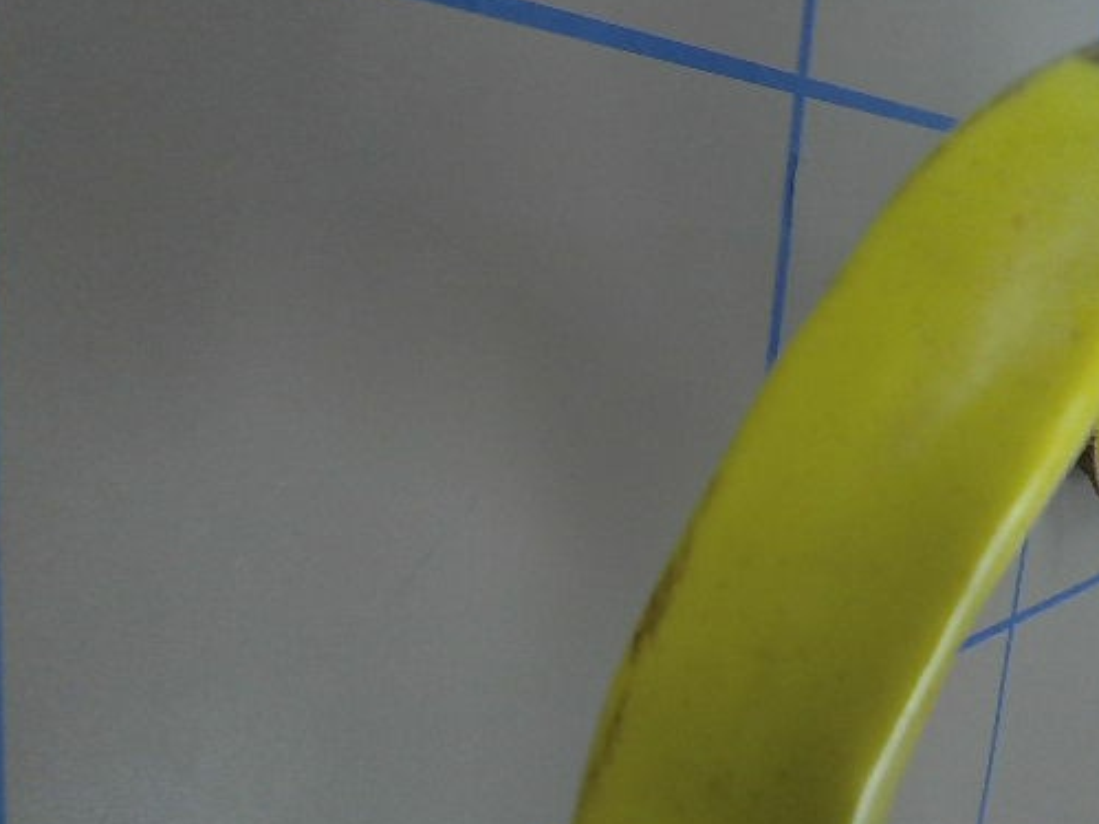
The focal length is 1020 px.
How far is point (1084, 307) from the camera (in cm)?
11.5
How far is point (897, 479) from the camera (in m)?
0.11
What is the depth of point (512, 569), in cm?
47.1
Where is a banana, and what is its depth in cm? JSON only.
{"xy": [899, 454], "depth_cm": 11.2}
